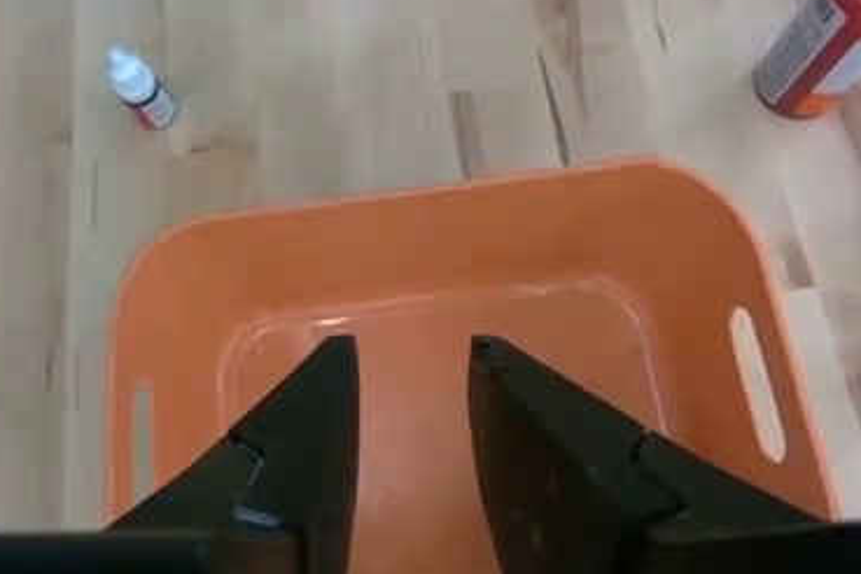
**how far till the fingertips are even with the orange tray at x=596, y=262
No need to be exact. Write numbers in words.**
Eighteen centimetres.

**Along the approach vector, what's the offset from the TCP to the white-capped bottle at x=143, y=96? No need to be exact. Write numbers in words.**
Twenty-four centimetres.

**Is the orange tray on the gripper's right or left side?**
Right.

